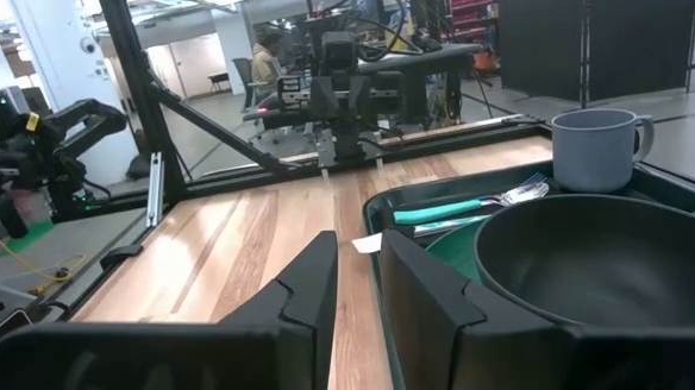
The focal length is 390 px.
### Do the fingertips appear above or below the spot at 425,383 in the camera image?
above

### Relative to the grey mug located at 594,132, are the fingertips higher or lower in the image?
lower

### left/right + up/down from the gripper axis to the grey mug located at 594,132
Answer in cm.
right by 30 and down by 5

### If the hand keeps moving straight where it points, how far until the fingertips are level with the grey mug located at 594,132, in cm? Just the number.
33

